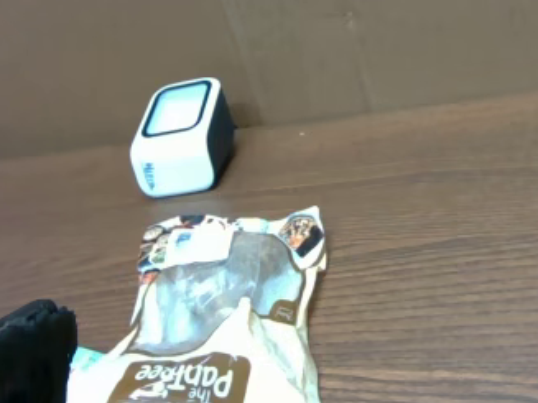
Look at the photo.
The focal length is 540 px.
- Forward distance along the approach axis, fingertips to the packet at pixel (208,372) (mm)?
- 135 mm
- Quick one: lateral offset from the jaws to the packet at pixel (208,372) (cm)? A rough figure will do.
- Left: 8 cm
